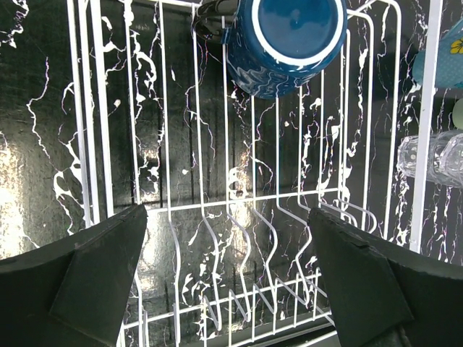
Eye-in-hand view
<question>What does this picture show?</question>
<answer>A robot's or hand-held gripper with two dark fingers is over a white wire rack holding an upside-down blue mug, on a dark surface with white marble-like veins.</answer>
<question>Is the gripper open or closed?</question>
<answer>open</answer>
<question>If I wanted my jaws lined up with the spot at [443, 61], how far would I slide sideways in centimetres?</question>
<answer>28.8 centimeters right</answer>
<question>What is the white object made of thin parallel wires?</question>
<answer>a wire dish rack</answer>
